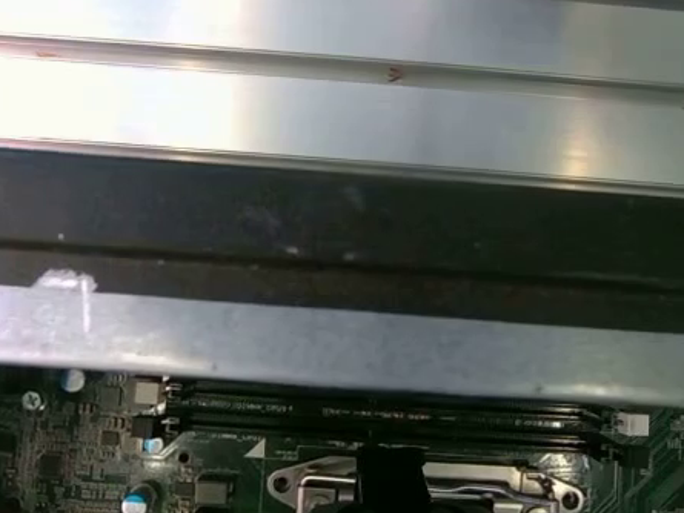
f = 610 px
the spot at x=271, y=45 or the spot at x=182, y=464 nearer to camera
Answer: spot at x=182, y=464
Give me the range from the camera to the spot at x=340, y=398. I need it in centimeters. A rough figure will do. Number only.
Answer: 20
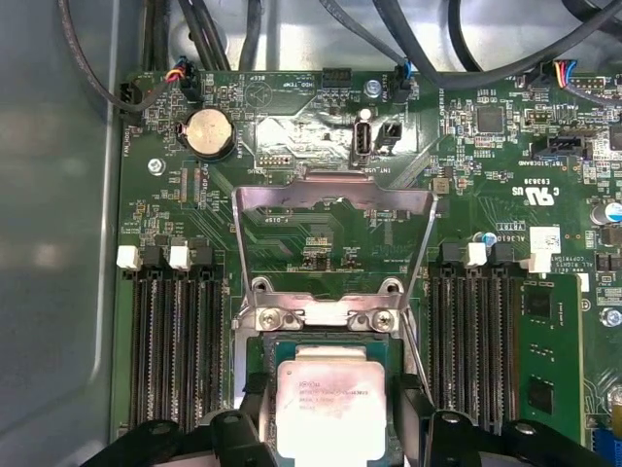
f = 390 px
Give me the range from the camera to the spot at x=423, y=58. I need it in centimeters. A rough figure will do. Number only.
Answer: 14
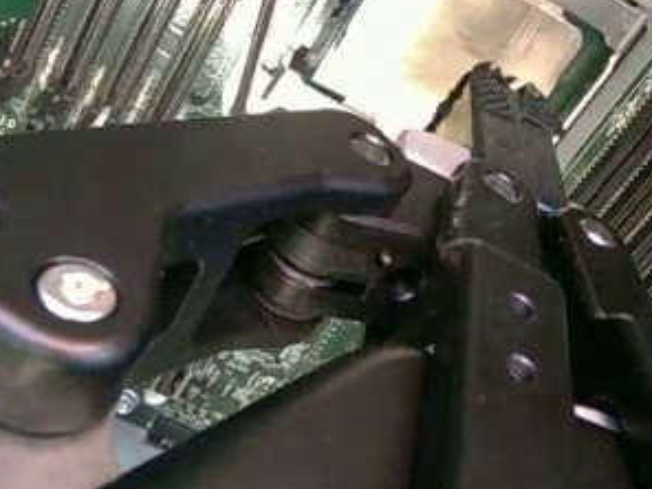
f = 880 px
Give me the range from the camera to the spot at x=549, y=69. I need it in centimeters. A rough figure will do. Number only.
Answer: 18
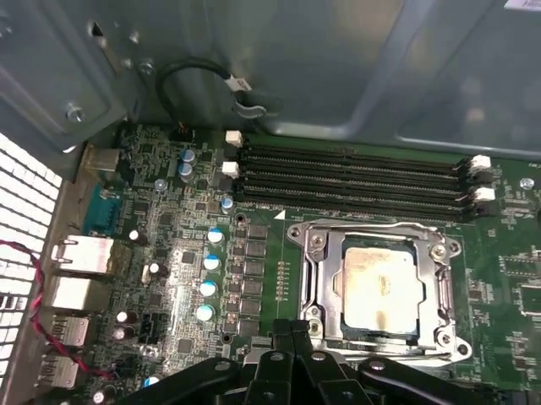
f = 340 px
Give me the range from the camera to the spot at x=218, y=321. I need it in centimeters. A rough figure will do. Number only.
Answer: 18
